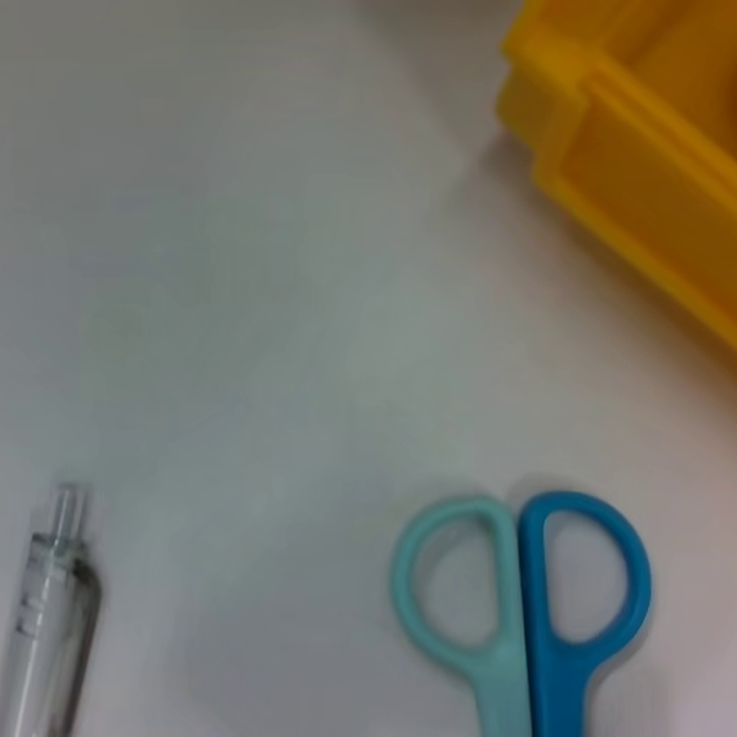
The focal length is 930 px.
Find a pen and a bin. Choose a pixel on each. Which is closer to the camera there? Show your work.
Pen: at (52, 616), depth: about 18.6 cm
Bin: at (648, 169), depth: about 15.5 cm
Compare the depths: 15.5 < 18.6
Closer: bin
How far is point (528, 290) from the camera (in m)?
0.20
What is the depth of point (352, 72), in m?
0.21
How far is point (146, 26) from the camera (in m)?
0.21
